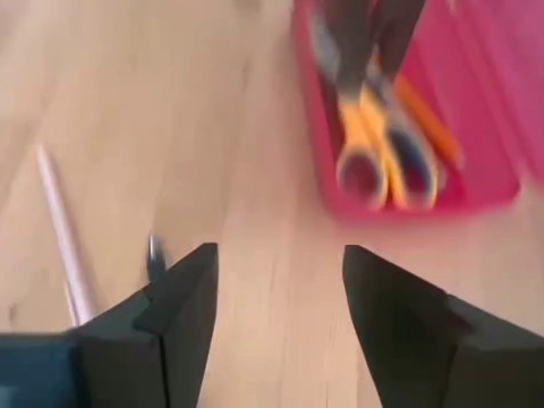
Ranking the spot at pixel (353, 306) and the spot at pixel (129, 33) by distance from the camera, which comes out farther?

The more distant is the spot at pixel (129, 33).

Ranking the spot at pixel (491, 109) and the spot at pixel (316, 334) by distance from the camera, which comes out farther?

The more distant is the spot at pixel (491, 109).

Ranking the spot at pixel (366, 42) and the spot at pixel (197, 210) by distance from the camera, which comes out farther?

The more distant is the spot at pixel (197, 210).

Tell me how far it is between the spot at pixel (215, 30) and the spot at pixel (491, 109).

Just about 23 cm.

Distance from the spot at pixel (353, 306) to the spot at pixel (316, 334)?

Around 14 cm.

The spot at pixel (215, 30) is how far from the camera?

It's 31 cm away.

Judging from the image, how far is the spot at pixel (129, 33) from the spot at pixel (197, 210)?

The distance is about 17 cm.

